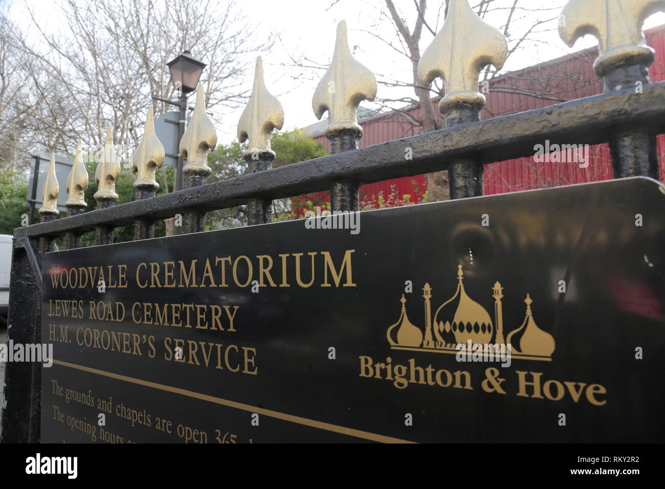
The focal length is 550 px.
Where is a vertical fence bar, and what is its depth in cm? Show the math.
Position in the image: (344, 111)
Edge pixels: (342, 209), (344, 22)
Apparent size = √((344 − 342)² + (209 − 22)²) = 187 px
Actual size ≈ 40.4 cm
Distance from the camera = focal length × actual size ÷ apparent size = 550 × 40.4 ÷ 187 = 118.8 cm
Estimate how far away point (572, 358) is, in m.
0.847
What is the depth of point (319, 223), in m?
1.126
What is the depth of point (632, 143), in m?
0.898
